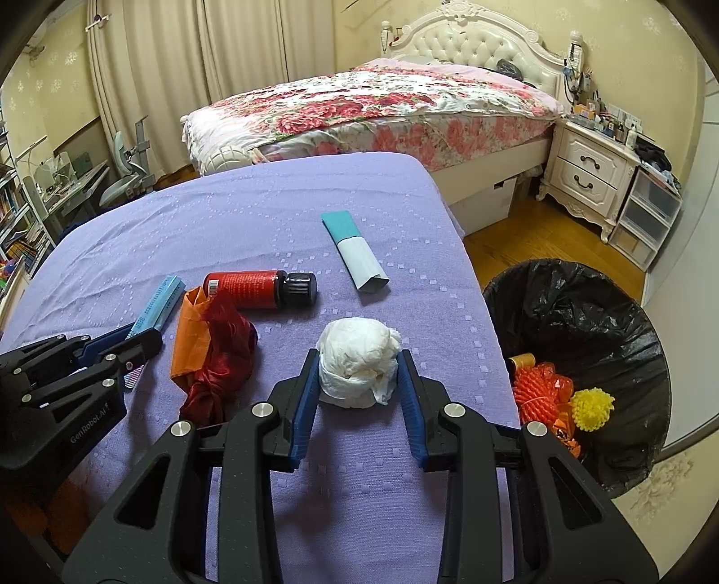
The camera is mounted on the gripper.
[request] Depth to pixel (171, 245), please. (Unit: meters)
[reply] About 0.227 m.
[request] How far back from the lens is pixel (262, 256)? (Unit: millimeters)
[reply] Roughly 198 mm from the viewpoint.
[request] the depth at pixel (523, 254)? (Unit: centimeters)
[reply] About 109.3 cm from the camera.
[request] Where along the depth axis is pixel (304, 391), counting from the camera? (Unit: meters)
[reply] The depth is 0.090 m.
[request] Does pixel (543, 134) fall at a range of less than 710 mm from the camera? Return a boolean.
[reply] false
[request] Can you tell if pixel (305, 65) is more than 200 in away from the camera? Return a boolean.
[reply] false
